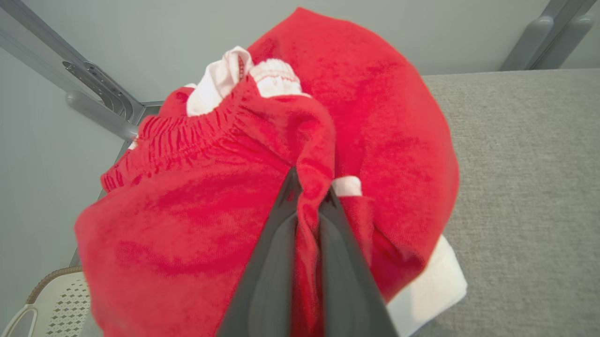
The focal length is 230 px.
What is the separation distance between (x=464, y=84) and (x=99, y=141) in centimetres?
73.5

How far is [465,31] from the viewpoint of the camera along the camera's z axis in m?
0.390

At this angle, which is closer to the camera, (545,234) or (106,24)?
(545,234)

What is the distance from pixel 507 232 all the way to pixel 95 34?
0.732m

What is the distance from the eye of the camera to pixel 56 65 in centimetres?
46.1

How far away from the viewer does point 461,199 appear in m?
0.130

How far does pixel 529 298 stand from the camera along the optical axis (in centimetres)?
10.2

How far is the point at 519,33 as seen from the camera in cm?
37.8

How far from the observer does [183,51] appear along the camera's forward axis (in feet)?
1.642

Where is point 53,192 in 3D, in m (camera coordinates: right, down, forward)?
(-0.520, 0.066, 0.457)

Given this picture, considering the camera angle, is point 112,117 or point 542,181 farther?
point 112,117

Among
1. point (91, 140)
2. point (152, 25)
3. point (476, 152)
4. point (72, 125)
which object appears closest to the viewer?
point (476, 152)

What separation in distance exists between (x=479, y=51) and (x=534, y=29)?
0.083 metres

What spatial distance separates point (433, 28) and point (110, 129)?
0.765 m

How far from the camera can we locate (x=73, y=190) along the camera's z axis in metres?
0.495

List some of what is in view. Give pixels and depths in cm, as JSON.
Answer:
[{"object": "white basket", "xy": [56, 300], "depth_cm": 42.4}]

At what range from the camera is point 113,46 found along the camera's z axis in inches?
19.75

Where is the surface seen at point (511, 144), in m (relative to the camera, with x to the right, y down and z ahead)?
(0.134, -0.011, 0.141)
